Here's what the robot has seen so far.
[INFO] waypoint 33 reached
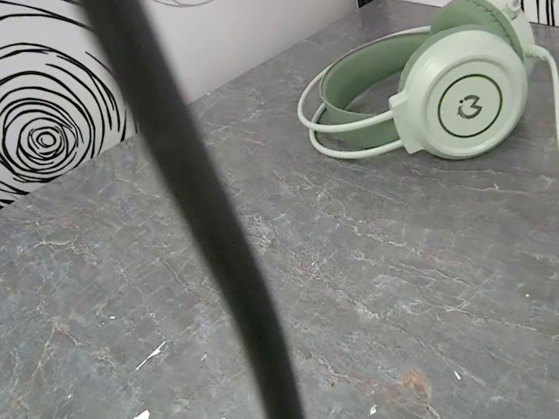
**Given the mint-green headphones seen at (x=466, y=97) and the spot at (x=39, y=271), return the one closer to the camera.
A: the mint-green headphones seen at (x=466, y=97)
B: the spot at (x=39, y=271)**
A: the mint-green headphones seen at (x=466, y=97)

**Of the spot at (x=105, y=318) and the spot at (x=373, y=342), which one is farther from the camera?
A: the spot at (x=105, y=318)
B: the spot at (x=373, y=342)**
A: the spot at (x=105, y=318)

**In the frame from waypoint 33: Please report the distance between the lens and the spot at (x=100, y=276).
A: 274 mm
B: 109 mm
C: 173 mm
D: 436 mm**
D: 436 mm

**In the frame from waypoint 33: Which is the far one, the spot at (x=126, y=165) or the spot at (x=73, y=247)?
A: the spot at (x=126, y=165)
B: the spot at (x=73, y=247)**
A: the spot at (x=126, y=165)

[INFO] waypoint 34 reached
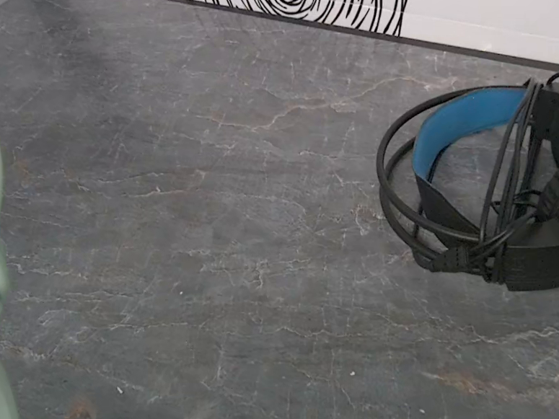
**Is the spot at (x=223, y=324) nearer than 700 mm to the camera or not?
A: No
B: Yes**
B: Yes

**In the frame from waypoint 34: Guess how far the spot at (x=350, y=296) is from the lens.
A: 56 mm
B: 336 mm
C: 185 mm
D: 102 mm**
B: 336 mm

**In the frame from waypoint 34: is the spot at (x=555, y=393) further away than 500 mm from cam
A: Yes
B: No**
B: No

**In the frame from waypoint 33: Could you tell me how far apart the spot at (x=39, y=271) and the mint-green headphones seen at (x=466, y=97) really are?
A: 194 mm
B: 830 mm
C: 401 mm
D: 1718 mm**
C: 401 mm

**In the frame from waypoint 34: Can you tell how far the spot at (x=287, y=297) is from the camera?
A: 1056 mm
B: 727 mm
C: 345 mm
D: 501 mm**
C: 345 mm

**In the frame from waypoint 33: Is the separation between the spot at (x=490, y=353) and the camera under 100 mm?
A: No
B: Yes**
A: No

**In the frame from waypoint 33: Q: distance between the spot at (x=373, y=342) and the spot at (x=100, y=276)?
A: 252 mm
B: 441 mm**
A: 252 mm

